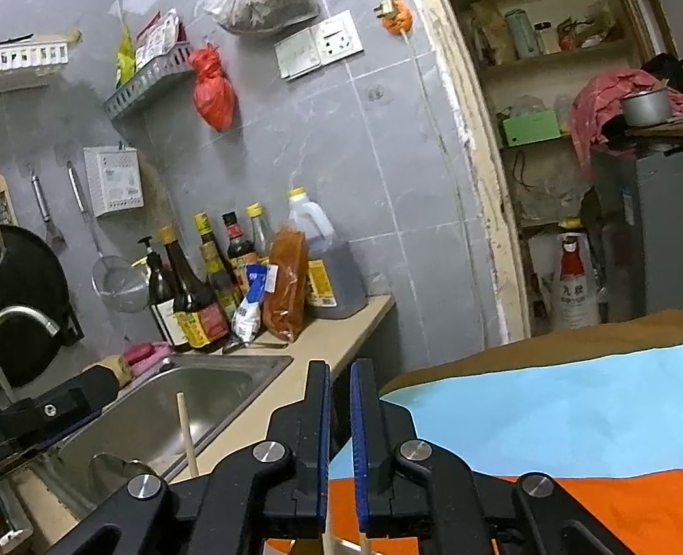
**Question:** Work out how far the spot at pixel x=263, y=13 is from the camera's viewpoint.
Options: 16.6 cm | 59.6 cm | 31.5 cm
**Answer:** 59.6 cm

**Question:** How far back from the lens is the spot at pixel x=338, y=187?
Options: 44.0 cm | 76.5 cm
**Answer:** 76.5 cm

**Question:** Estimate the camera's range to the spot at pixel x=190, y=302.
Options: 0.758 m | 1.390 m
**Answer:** 0.758 m

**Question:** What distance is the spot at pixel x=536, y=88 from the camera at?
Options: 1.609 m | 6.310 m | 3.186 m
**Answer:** 1.609 m

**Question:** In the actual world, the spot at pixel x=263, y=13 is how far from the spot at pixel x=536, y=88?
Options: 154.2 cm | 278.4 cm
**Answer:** 154.2 cm

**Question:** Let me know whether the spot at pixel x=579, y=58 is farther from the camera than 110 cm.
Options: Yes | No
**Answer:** Yes

